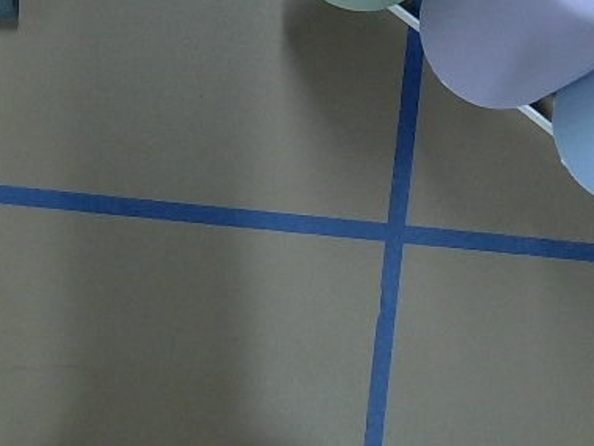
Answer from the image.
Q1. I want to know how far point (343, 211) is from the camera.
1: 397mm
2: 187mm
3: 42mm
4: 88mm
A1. 1

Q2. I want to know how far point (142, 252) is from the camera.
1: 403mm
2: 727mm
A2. 1

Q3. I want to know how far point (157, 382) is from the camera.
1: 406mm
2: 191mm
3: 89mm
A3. 1

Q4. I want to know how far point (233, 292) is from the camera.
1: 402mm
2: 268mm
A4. 1

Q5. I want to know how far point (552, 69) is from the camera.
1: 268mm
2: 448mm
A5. 1

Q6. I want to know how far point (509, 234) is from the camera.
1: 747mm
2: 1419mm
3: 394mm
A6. 3

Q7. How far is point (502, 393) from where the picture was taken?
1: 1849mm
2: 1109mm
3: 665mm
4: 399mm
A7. 4

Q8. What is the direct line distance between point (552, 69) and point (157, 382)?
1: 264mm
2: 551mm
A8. 1

